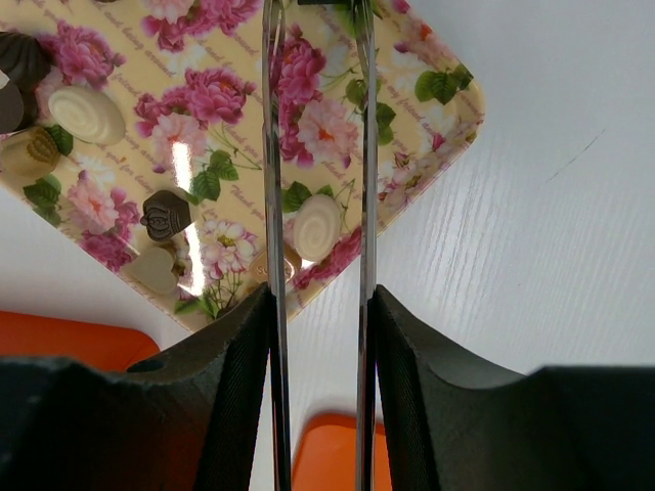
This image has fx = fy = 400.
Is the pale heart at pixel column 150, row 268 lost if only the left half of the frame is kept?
no
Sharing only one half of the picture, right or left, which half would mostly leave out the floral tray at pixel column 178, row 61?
right
